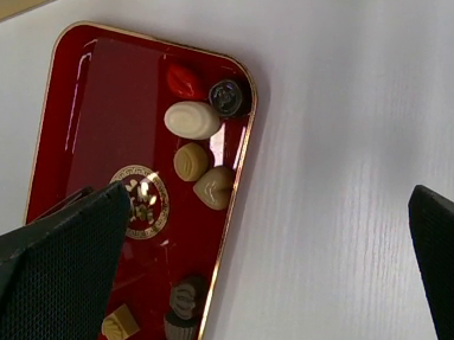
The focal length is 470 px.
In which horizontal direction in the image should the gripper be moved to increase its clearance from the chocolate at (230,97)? right
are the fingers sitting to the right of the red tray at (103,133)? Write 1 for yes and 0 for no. 1
